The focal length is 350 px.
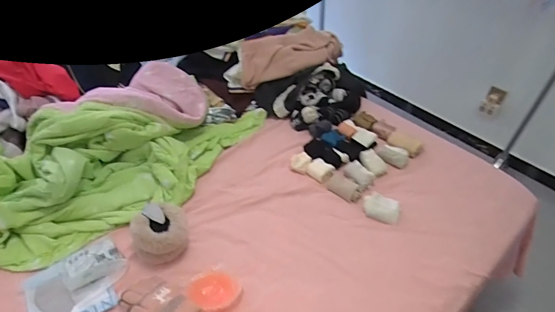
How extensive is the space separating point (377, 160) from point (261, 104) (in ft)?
1.74

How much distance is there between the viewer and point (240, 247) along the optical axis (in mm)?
961

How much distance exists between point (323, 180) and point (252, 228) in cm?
27.9

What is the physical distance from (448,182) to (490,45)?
3.351 ft

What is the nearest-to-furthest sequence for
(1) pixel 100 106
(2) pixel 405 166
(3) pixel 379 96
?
(1) pixel 100 106 → (2) pixel 405 166 → (3) pixel 379 96

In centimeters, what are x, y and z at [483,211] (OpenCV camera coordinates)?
(61.8, 16.8, 103.6)

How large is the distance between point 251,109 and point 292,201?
19.04 inches

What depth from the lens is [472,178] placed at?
1087 millimetres

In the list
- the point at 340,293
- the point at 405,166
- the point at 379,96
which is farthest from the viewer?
the point at 379,96

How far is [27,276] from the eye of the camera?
90.9 centimetres

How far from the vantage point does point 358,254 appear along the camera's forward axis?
915mm

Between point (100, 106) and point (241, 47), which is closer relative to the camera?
point (100, 106)

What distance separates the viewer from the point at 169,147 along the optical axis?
43.13 inches

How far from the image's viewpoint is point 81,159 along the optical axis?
3.346 ft

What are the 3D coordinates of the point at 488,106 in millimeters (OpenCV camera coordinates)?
(1210, -284, 1977)

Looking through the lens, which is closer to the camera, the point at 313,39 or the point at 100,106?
the point at 100,106

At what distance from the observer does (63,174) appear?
37.62 inches

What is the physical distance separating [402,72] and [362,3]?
53.1 centimetres

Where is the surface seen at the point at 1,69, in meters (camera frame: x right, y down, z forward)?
(-0.951, -0.300, 1.188)

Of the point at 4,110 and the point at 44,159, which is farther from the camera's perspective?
the point at 4,110

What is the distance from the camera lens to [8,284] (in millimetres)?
900

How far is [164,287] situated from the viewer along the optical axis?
0.81m

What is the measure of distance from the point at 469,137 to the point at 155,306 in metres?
2.06
